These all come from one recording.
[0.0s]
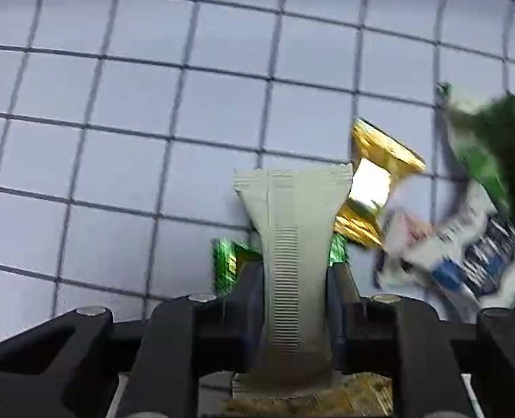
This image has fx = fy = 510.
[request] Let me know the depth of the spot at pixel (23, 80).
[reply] 22.8 cm
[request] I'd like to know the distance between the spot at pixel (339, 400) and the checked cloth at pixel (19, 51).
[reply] 22.1 cm
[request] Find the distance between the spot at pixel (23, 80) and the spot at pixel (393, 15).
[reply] 19.0 cm
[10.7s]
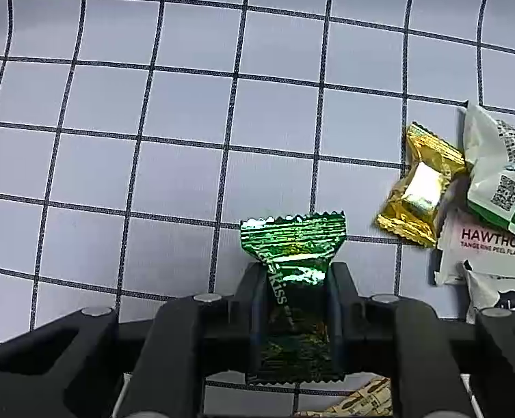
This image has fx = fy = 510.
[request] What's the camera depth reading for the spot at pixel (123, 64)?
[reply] 23.8 cm
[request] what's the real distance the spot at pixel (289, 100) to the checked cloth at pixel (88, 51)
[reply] 10.4 cm
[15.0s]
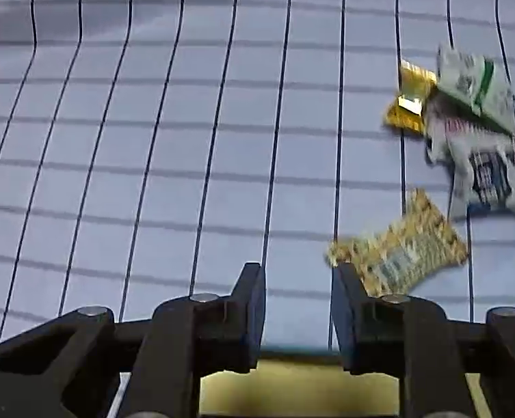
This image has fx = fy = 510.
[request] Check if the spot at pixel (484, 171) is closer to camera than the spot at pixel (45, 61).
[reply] Yes
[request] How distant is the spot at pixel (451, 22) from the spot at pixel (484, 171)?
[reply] 14.3 cm
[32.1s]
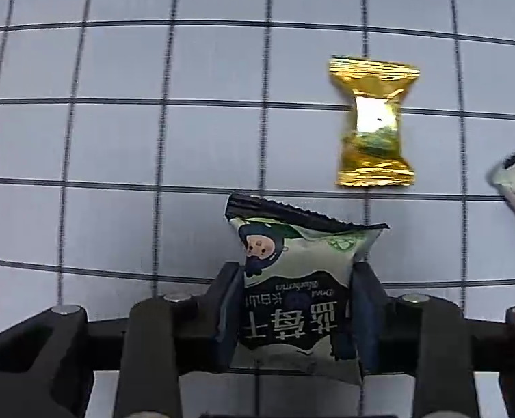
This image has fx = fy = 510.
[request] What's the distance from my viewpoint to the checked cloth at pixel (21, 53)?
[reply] 20.9 cm
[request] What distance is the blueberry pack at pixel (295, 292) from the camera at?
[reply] 15.0 cm
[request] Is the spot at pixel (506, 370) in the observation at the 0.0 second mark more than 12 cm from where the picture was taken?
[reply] No
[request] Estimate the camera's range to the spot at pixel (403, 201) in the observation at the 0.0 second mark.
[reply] 23.0 cm
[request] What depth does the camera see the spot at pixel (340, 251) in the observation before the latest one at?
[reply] 28.9 cm
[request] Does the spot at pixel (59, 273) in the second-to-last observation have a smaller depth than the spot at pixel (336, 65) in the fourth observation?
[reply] No
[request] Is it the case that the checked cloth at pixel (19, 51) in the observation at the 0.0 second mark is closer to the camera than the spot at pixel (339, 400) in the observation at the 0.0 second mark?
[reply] No
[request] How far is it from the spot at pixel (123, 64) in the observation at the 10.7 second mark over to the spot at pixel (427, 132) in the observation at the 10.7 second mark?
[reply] 15.0 cm
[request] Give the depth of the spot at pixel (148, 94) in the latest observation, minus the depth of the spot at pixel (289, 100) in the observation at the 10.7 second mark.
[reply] -3.1 cm
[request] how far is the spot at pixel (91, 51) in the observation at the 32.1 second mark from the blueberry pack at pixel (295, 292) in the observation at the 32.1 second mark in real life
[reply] 13.7 cm
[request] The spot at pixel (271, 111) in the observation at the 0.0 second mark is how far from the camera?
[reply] 23.3 cm
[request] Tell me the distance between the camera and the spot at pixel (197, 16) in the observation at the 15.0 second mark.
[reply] 37.1 cm
